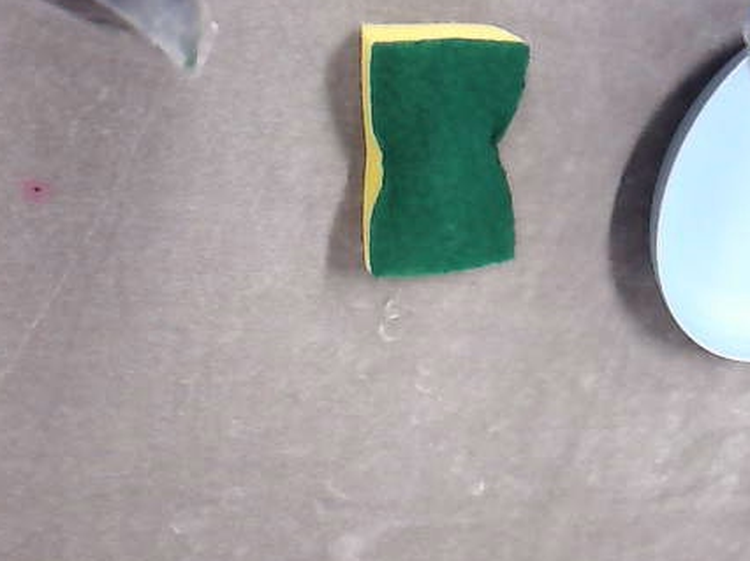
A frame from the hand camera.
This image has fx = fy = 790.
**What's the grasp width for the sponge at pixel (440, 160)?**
about 56 millimetres

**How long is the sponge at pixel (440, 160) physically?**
about 103 millimetres

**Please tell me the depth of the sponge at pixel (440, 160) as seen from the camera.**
about 319 millimetres

